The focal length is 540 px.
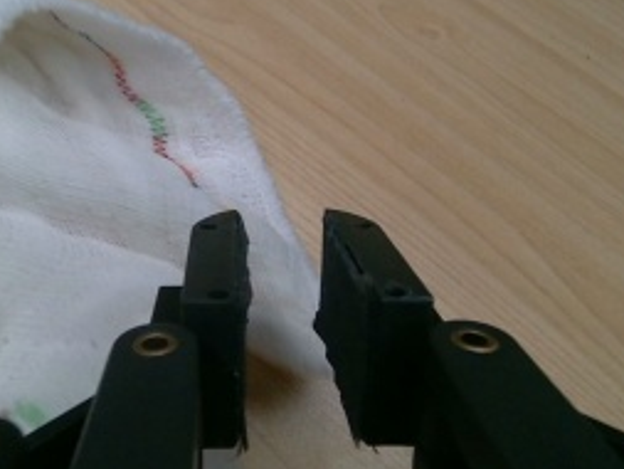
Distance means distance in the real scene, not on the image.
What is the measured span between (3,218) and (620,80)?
10.04 inches

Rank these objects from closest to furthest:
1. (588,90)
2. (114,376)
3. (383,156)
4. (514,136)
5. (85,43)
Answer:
(114,376) < (85,43) < (383,156) < (514,136) < (588,90)

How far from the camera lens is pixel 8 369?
0.320ft

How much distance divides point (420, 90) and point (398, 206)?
5.7cm

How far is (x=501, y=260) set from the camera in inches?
7.26

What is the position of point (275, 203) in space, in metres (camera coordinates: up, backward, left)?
(0.009, -0.159, 0.011)

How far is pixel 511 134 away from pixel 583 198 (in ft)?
0.112

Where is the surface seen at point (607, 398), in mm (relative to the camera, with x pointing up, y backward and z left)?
(-48, -172, -86)

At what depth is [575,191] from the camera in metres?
0.210

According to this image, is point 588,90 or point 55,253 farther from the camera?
point 588,90

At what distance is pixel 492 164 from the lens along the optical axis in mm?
205

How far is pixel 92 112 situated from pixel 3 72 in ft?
0.077

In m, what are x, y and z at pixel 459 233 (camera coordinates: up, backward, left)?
(0.001, -0.185, -0.048)

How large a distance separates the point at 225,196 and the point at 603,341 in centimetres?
12.6

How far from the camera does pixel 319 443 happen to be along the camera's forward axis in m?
0.139

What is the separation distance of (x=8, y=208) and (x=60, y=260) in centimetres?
1.8

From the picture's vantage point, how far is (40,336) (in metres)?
0.104

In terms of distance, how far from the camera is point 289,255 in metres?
0.146

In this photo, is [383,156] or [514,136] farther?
[514,136]

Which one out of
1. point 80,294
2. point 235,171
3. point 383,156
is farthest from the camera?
point 383,156

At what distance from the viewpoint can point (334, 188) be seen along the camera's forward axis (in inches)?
6.99

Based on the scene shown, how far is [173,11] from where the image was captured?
0.641ft

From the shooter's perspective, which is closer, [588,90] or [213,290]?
[213,290]
